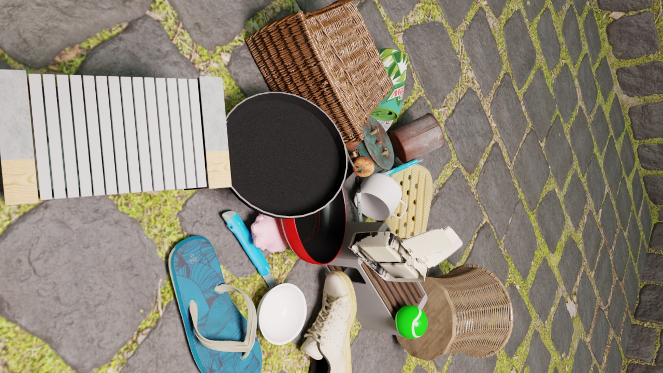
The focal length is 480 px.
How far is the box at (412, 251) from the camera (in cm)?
87.1
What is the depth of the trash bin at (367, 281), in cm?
101.9
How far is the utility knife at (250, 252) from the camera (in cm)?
86.6
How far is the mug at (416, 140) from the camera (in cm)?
115.2
